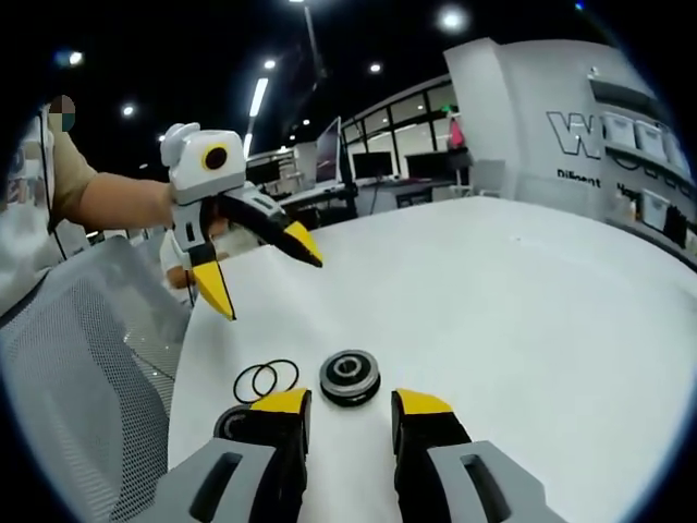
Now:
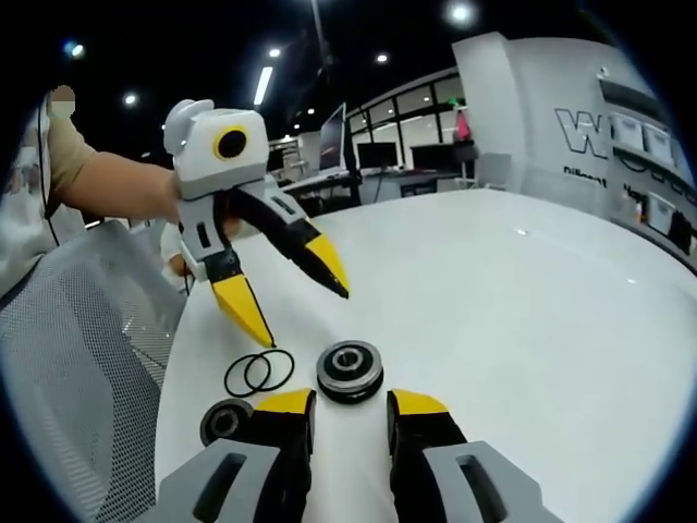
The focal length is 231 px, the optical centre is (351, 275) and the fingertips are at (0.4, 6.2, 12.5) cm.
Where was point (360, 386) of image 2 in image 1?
[360, 390]
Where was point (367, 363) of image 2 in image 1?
[365, 369]
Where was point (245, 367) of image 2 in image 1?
[253, 376]
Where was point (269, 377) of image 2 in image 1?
[275, 385]
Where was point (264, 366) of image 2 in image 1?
[270, 375]
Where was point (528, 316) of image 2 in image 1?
[520, 320]
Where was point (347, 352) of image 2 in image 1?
[347, 360]
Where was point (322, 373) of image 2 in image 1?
[325, 379]
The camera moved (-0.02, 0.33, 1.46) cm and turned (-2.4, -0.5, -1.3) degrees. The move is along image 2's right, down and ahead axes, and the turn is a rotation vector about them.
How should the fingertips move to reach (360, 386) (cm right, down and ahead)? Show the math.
Same point in image 1: (360, 390)
Lens distortion: small
With the camera's turn undone = (360, 390) rotated by (2.4, 0.5, 1.3) degrees = (359, 378)
Shift in y = 378 - 386 = -8 px, too small to triangulate
Depth by eye ≈ 12.3 cm
Right of the camera ≈ 0.5 cm
Down from the camera ≈ 6.4 cm
From the fingertips = (right, down, depth) - fingertips = (0.5, 6.4, 12.3) - (0.4, 6.2, 12.5) = (0.1, 0.2, -0.2) cm
Would closing now pinch that exact spot? yes
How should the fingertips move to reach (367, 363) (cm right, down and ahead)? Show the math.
Same point in image 1: (365, 369)
Lens distortion: small
With the camera's turn undone = (365, 369) rotated by (2.4, 0.5, 1.3) degrees = (365, 358)
Shift in y = 358 - 363 = -5 px, too small to triangulate
Depth by eye ≈ 13.5 cm
Right of the camera ≈ 1.0 cm
Down from the camera ≈ 5.4 cm
From the fingertips = (right, down, depth) - fingertips = (1.0, 5.4, 13.5) - (0.4, 6.2, 12.5) = (0.6, -0.8, 1.0) cm
Would closing now pinch that exact spot? maybe
